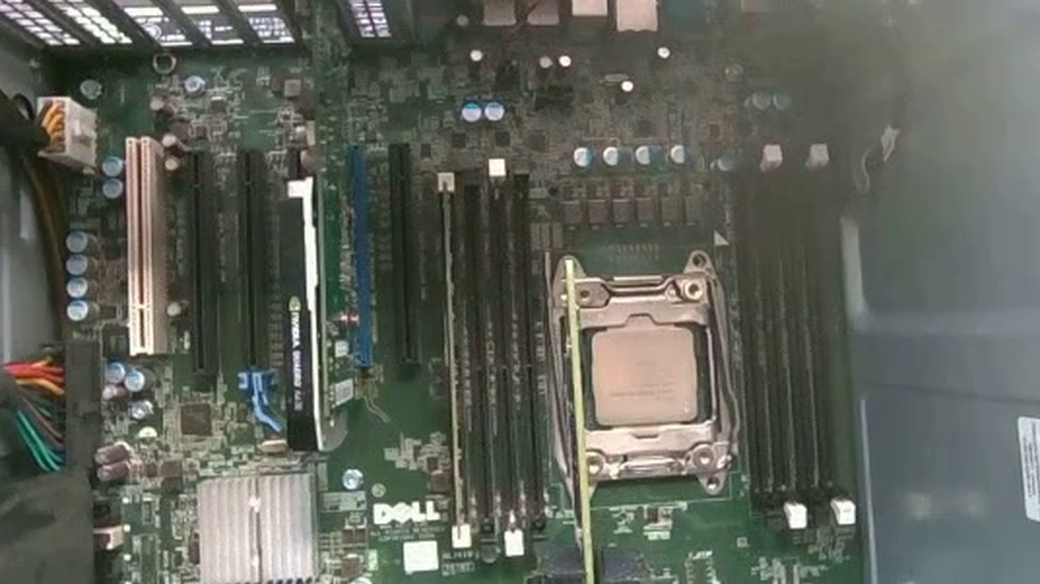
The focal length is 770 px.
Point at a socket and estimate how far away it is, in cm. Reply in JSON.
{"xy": [645, 373], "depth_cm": 31.7}
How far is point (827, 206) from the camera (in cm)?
33.4
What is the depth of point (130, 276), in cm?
29.7
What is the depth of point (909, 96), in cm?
28.0
